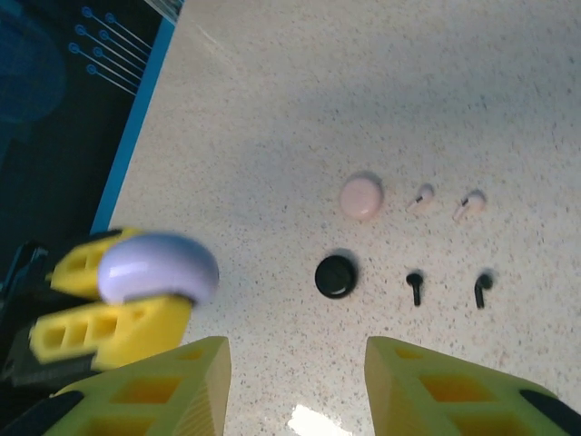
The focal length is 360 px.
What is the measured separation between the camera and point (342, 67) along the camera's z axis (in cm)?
47.6

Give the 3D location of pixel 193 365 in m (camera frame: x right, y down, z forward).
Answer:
(-0.020, 0.030, 0.074)

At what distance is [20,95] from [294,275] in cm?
56.8

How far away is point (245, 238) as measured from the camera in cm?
49.3

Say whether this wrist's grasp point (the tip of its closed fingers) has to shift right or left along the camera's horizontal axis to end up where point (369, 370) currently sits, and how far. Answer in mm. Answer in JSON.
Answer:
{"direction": "right", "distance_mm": 18}

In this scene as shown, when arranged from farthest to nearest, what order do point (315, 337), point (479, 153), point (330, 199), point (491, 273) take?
point (330, 199)
point (315, 337)
point (479, 153)
point (491, 273)

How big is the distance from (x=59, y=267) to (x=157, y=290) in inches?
2.40

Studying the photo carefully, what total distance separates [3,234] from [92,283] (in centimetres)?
61.0

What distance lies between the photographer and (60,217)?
682 millimetres

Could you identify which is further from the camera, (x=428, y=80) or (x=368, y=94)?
(x=368, y=94)

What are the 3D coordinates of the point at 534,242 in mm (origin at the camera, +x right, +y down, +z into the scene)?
(218, 19, 316)

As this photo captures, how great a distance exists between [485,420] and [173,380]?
0.184 ft

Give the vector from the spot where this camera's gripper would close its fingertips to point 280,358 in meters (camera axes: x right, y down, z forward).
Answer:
(-0.014, 0.127, 0.327)

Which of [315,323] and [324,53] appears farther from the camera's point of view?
[324,53]

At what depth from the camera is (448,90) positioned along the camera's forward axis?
0.391 metres

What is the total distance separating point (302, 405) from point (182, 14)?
753 millimetres

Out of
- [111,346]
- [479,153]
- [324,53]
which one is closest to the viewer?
[111,346]

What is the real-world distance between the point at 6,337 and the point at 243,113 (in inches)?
18.10

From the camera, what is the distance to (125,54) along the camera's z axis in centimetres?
73.1

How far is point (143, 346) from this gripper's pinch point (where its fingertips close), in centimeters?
7.7

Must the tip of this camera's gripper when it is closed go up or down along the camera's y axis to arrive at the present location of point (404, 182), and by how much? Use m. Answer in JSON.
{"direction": "up", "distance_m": 0.078}

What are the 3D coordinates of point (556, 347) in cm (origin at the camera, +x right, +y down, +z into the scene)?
(21.9, 10.4, 29.0)

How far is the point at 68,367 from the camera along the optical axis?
135 mm

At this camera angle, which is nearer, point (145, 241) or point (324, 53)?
point (145, 241)

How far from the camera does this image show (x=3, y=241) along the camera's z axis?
2.012 ft

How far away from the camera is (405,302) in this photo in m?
0.362

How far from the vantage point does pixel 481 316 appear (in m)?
0.324
